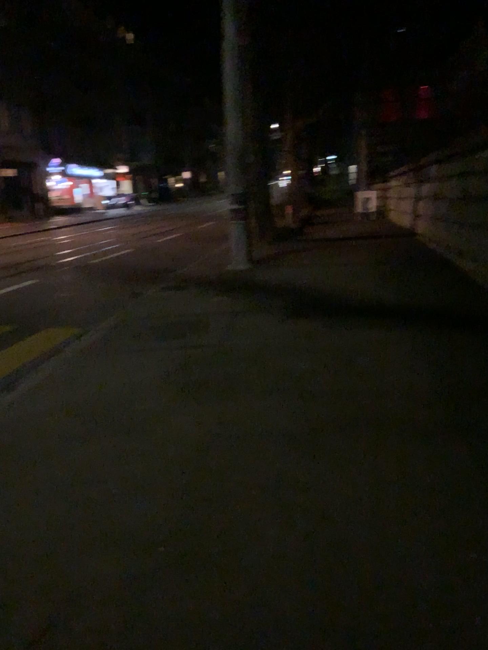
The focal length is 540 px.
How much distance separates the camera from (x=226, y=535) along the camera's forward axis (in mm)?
2568

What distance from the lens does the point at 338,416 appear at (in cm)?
382

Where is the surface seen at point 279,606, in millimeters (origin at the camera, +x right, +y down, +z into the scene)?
(142, 1119, 2092)

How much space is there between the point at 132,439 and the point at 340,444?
143 centimetres

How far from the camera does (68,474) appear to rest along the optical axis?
332cm

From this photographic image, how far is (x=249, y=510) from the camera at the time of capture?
277cm

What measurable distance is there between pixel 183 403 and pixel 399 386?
1727 millimetres

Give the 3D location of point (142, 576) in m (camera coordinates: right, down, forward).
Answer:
(-0.43, 1.11, 2.32)

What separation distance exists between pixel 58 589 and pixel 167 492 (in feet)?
2.73

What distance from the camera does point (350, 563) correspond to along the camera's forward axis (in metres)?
2.31

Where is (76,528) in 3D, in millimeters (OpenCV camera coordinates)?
(-843, 1065, 2736)

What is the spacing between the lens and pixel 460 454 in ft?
10.4

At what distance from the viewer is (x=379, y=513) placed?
8.70ft

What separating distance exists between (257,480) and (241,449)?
0.41 meters

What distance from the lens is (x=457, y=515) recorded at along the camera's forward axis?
2604 mm

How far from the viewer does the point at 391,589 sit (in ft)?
7.04
